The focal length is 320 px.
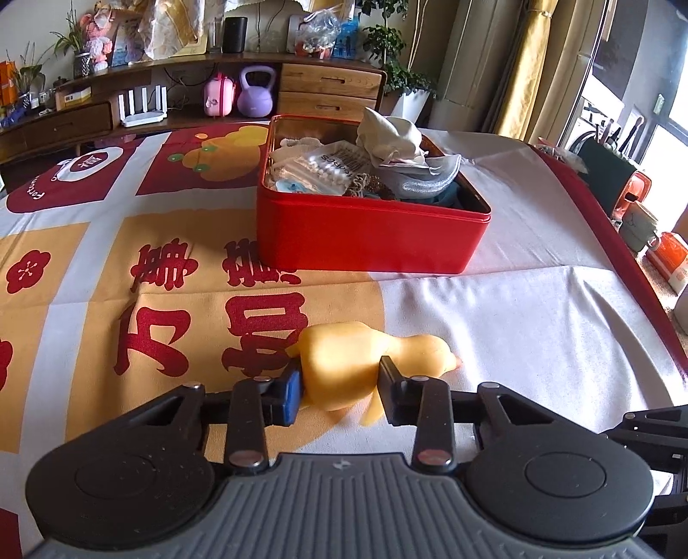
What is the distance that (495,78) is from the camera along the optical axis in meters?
1.32

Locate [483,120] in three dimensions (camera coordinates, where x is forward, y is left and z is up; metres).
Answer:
(1.502, -0.801, 0.928)

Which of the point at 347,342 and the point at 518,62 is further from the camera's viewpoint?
the point at 518,62

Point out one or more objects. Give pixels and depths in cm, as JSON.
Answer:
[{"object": "white cloth", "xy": [387, 133], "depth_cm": 26.5}, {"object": "soft yellow duck toy", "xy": [344, 361], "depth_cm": 13.4}, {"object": "open red tin", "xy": [366, 232], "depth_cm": 22.0}, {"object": "wooden sideboard", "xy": [331, 86], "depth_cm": 133.6}, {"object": "purple kettlebell", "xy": [256, 92], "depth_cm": 128.5}]

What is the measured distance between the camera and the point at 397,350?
0.500ft

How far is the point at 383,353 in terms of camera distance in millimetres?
144

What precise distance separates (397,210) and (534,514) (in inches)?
7.69

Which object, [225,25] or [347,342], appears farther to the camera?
[225,25]

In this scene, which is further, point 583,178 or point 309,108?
point 309,108

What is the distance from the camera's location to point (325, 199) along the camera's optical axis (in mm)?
198

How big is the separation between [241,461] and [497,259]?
0.31 meters

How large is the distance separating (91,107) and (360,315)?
167.3 cm

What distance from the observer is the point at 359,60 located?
58.60 inches

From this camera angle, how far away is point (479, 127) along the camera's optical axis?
1.54m

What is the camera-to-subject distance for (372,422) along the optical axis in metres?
0.16

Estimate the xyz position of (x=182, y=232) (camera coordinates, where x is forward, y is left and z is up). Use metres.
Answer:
(0.244, 0.132, 0.045)

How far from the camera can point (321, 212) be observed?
203mm

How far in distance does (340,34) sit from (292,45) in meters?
0.26
